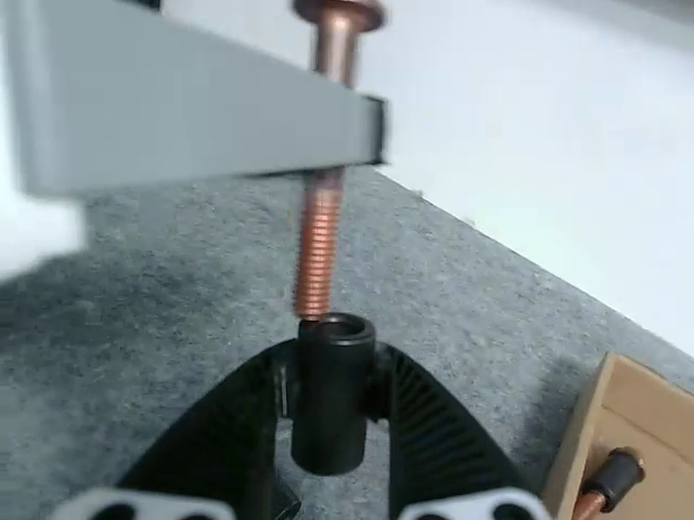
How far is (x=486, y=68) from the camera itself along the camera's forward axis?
44.9 cm

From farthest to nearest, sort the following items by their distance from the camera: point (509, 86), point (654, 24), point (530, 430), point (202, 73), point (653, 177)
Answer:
point (509, 86) > point (653, 177) > point (654, 24) > point (530, 430) > point (202, 73)

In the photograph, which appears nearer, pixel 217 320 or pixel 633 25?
pixel 217 320

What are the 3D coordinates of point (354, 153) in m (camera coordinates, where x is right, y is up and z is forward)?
(-0.001, 0.022, 0.100)

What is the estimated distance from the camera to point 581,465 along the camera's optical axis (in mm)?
228

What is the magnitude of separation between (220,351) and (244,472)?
0.200 metres

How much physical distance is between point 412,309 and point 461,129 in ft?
0.702

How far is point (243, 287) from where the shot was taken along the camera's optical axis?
321 millimetres

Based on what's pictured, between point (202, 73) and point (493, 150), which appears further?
point (493, 150)

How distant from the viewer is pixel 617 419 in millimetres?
321

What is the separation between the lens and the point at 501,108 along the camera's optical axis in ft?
1.482

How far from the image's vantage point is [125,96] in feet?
0.170

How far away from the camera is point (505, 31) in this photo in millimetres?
429

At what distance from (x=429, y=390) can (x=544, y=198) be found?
388 millimetres

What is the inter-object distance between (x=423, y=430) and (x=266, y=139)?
0.063 m

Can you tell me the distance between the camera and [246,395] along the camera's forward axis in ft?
0.329

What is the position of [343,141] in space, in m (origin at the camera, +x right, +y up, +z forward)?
(-0.003, 0.023, 0.095)
